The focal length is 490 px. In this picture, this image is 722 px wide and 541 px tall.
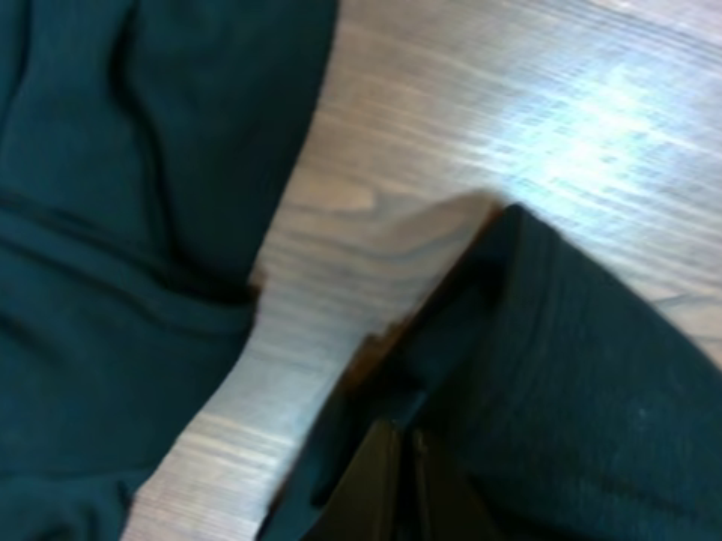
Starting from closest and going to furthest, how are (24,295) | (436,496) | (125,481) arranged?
(436,496) → (24,295) → (125,481)

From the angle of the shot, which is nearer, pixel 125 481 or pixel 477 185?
pixel 477 185

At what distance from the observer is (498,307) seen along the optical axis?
8.43 inches

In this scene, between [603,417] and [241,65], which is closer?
[241,65]

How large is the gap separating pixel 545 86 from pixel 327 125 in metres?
0.083

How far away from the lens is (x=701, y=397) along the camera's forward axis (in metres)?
0.218

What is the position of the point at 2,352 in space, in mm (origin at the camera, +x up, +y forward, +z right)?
(-33, 212, -145)

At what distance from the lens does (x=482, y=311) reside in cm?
21.5

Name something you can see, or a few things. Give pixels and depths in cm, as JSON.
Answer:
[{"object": "shirt", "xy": [617, 421], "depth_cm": 21.9}]

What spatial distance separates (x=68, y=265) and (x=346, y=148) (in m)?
0.114

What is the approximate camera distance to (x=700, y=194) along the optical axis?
0.577ft

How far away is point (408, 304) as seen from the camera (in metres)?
0.205

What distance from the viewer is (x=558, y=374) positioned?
0.217 m

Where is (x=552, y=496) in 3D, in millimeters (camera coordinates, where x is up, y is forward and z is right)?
(-107, 222, 91)

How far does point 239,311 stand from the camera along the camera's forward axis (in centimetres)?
20.0

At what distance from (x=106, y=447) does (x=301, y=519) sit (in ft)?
0.300

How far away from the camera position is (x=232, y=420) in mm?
233

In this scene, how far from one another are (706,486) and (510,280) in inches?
5.75
